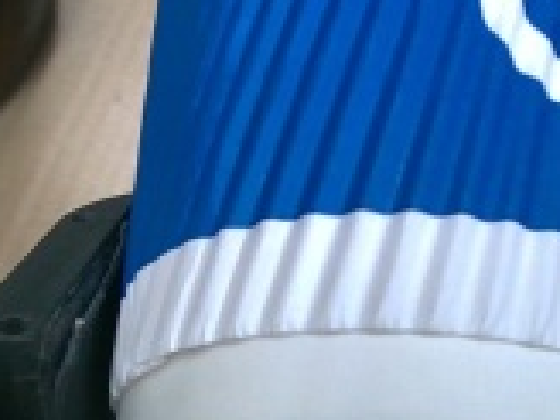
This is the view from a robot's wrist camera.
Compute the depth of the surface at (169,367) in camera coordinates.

61 millimetres

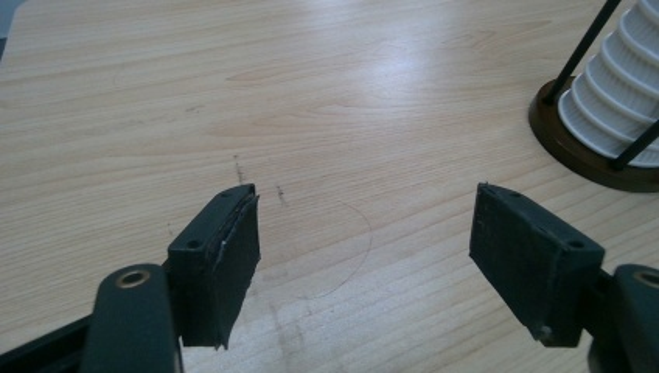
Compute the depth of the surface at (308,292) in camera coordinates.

167 millimetres

